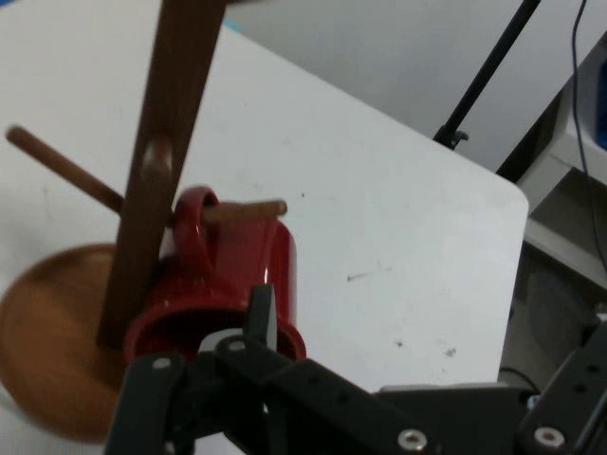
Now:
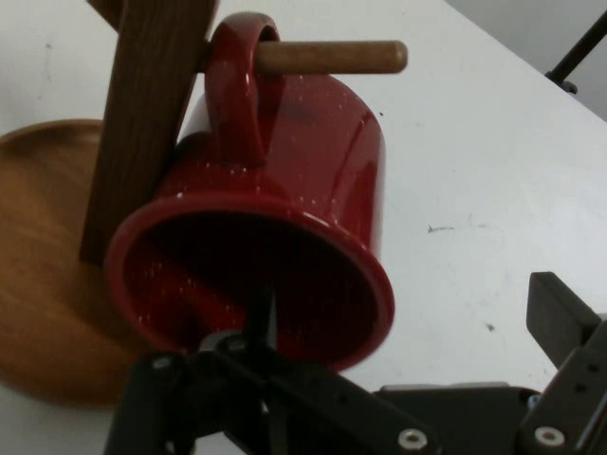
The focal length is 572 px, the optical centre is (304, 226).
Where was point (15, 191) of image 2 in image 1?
[44, 305]
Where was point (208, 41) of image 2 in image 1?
[172, 211]
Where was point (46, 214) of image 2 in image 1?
[68, 318]
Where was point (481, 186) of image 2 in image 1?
[384, 236]
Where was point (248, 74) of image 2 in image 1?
[197, 225]
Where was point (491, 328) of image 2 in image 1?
[400, 344]
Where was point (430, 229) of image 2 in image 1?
[348, 278]
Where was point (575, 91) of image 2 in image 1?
[466, 138]
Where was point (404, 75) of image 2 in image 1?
[316, 157]
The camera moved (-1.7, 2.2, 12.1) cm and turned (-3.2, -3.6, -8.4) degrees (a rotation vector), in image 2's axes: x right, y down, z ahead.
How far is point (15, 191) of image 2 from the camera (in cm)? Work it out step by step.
In image 1: (44, 305)
Lens distortion: small
Corrected for the turn = (44, 305) rotated by (3.2, 3.6, 8.4) degrees = (81, 236)
Parallax in x = 81 − 15 = 66 px
Pixels from centre = 81 − 304 = -223 px
Depth = (focal length × move right − pixels from centre × move ahead) / parallax = (572 × (-1.7) − (-223) × 12.1) / 66 = (-972.4 − (-2698.3)) / 66 = 1725.9 / 66 = 26.2 cm
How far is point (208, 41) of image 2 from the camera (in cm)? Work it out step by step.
In image 1: (172, 211)
Lens distortion: small
Corrected for the turn = (172, 211) rotated by (3.2, 3.6, 8.4) degrees = (215, 163)
Parallax in y = 163 − 41 = 122 px
Pixels from centre = 163 − 226 = -63 px
Depth = (focal length × move down − pixels from centre × move ahead) / parallax = (572 × 2.2 − (-63) × 12.1) / 122 = (1258.4 − (-762.3)) / 122 = 2020.7 / 122 = 16.6 cm
